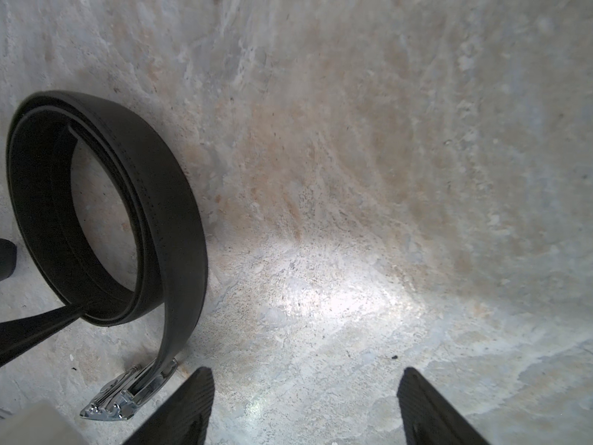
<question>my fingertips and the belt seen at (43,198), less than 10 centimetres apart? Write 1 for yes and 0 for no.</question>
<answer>0</answer>
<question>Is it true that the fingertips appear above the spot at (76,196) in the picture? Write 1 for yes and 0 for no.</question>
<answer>0</answer>
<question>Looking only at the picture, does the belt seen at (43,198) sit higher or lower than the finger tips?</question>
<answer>higher</answer>
